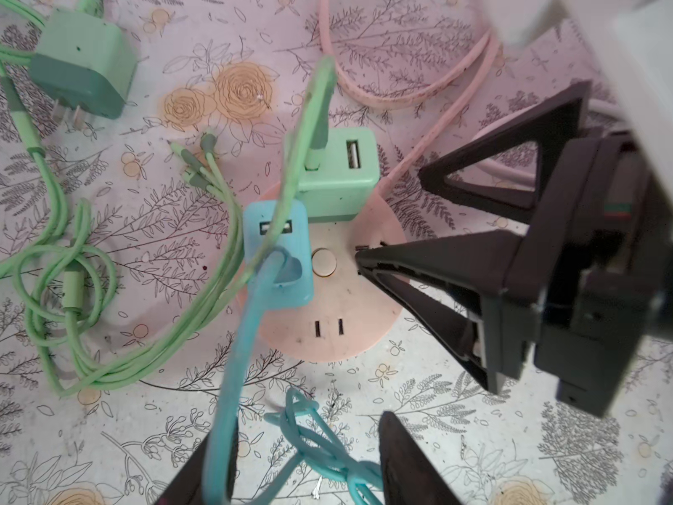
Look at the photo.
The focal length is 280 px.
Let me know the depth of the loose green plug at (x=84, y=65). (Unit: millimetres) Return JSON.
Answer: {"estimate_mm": 153}
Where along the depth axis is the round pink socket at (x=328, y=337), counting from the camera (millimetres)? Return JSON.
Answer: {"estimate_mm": 149}
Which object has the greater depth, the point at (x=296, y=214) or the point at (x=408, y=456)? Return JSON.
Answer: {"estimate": "point at (x=296, y=214)"}
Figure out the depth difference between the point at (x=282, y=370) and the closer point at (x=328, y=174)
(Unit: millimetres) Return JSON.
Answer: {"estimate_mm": 51}
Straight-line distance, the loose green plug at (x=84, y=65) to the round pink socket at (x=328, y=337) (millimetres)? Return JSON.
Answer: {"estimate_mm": 200}
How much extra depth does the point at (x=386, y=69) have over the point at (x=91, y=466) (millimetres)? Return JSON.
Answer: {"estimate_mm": 73}
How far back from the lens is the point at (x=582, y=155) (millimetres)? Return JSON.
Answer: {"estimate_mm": 102}
